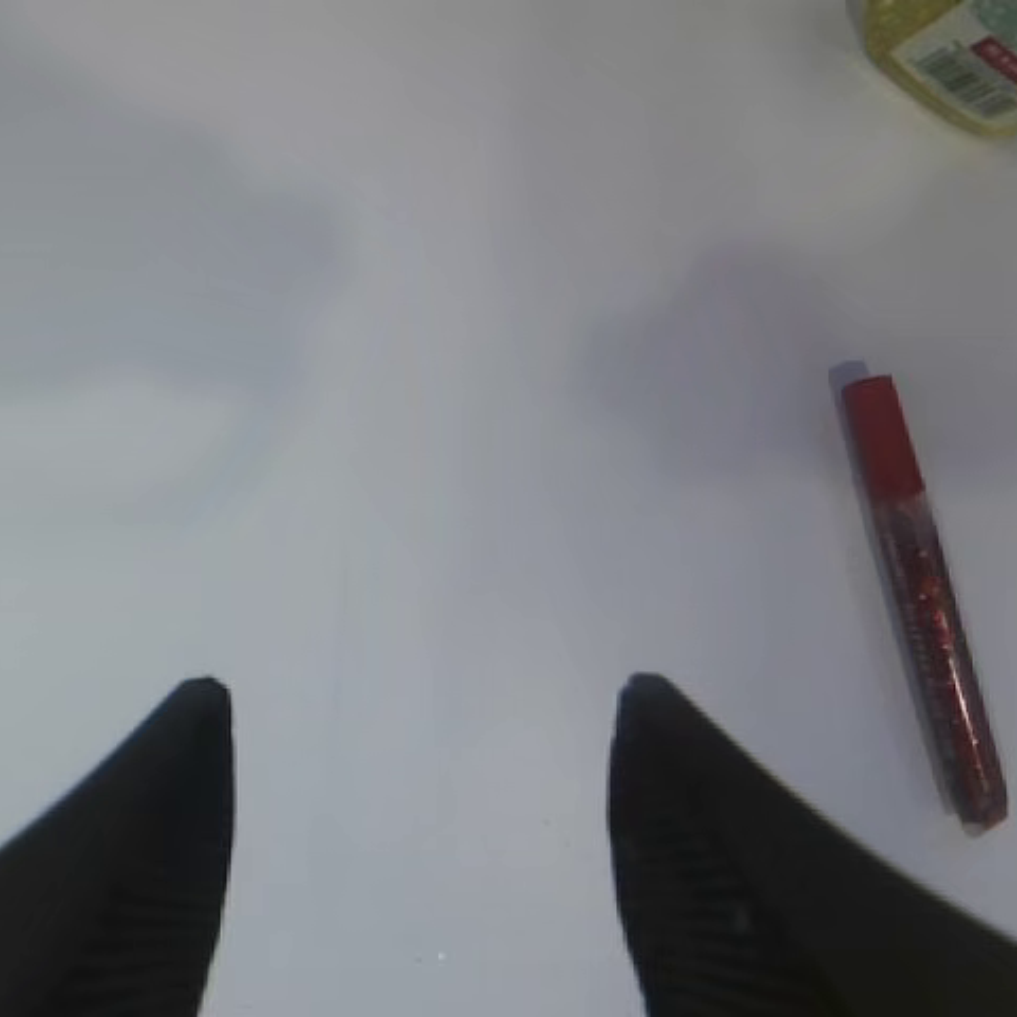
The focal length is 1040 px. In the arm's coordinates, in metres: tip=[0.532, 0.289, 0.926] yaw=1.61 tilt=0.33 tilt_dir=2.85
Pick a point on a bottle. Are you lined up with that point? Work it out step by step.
Bottle: at (994, 64)
Where the gripper would land: (351, 560)
Gap right in the picture ≈ 0.154 m
Gap up in the picture ≈ 0.125 m
Picture right, in the arm's axes = (cos(yaw), sin(yaw)) = (cos(1.61), sin(1.61)) = (-0.039, 0.999)
Picture up, in the arm's axes = (-sin(yaw), cos(yaw)) = (-0.999, -0.039)
Move = gap right · picture right + gap up · picture up = 0.154 · (-0.039, 0.999) + 0.125 · (-0.999, -0.039) = (-0.131, 0.149) m
New position = tip + move = (0.532, 0.289) + (-0.131, 0.149) = (0.401, 0.438) m
Length of the move = √((-0.131)² + 0.149²) = 0.198 m
Lined up (within 0.02 m)? 0.198 ≥ 0.02, so no
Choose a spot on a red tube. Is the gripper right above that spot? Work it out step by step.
Red tube: at (901, 518)
Where the gripper would land: (351, 560)
Gap right in the picture ≈ 0.146 m
Gap up in the picture ≈ 0.012 m
Picture right, in the arm's axes = (cos(yaw), sin(yaw)) = (cos(1.61), sin(1.61)) = (-0.039, 0.999)
Picture up, in the arm's axes = (-sin(yaw), cos(yaw)) = (-0.999, -0.039)
Move = gap right · picture right + gap up · picture up = 0.146 · (-0.039, 0.999) + 0.012 · (-0.999, -0.039) = (-0.018, 0.145) m
New position = tip + move = (0.532, 0.289) + (-0.018, 0.145) = (0.514, 0.434) m
Length of the move = √((-0.018)² + 0.145²) = 0.146 m
Lined up (within 0.02 m)? 0.146 ≥ 0.02, so no
